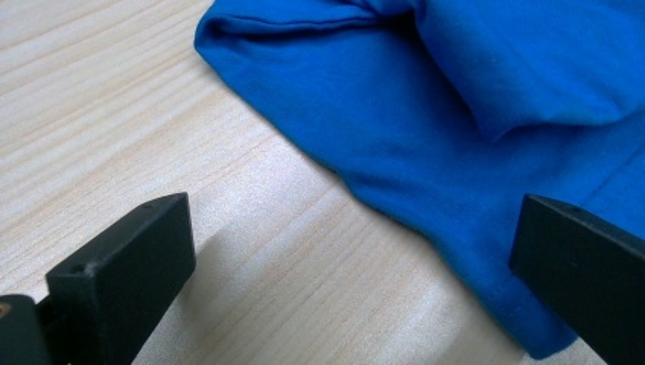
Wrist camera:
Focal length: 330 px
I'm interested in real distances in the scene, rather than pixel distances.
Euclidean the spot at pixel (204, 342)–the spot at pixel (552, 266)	87 mm
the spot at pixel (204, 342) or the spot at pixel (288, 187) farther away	the spot at pixel (288, 187)
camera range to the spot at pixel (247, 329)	89 mm
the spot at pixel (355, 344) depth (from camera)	88 mm
